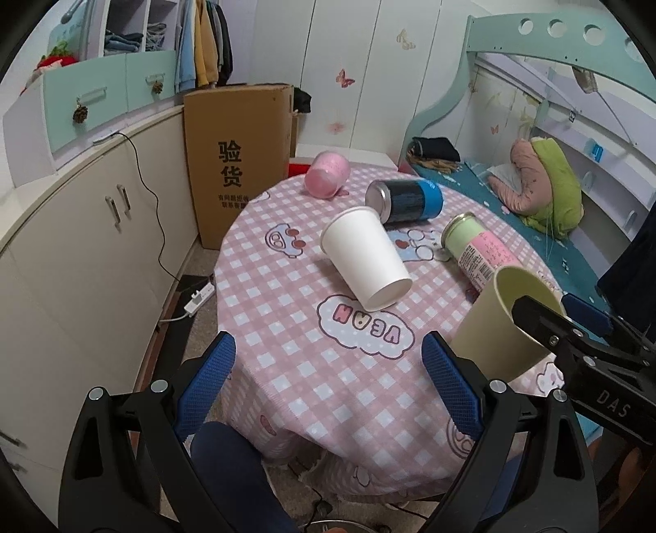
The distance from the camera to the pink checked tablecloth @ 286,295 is 25.0 cm.
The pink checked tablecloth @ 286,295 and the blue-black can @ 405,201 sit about 20.7 cm from each other.
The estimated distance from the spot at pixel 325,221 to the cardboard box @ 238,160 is 81.6 cm.
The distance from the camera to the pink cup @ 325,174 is 37.3 cm.
